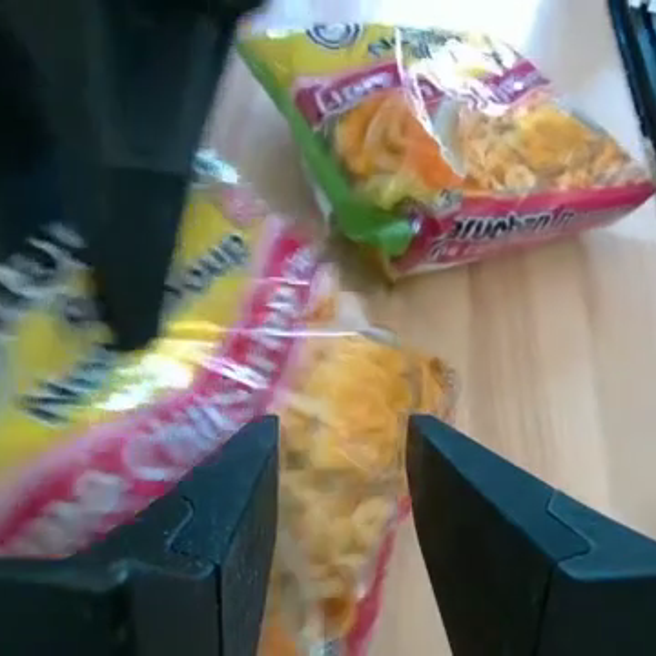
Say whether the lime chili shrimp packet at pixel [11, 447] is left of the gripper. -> yes
